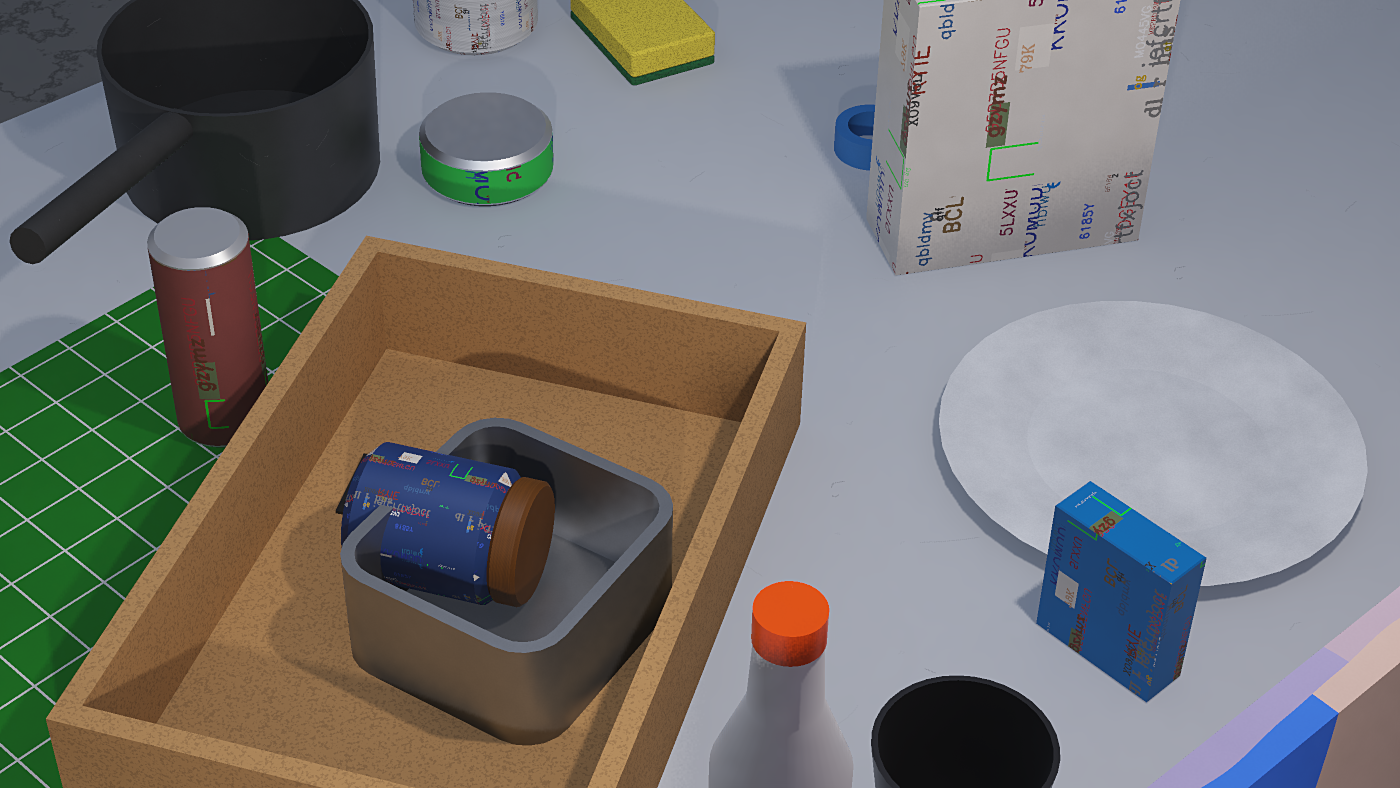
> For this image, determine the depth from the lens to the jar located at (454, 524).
Looks like 118 cm.
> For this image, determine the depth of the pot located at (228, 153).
Looks like 142 cm.
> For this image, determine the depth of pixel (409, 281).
Looks like 134 cm.
